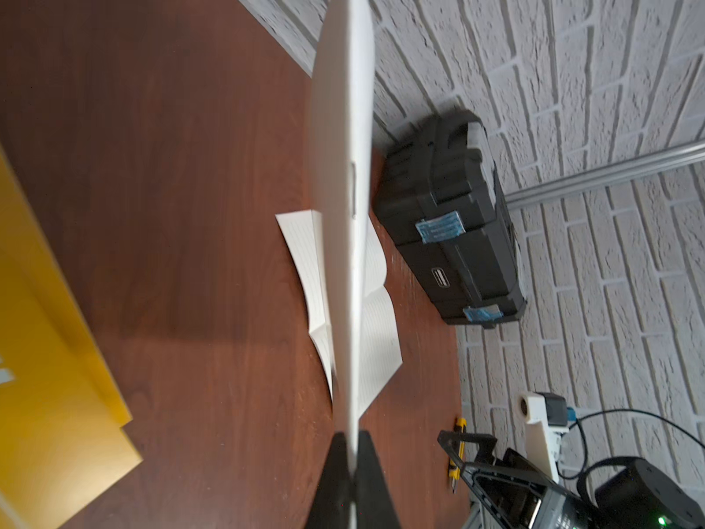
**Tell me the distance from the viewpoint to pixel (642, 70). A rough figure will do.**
~19 inches

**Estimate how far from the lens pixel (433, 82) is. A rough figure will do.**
~20 inches

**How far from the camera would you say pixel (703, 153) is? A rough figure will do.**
~25 inches

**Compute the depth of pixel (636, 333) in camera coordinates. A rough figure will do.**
~25 inches

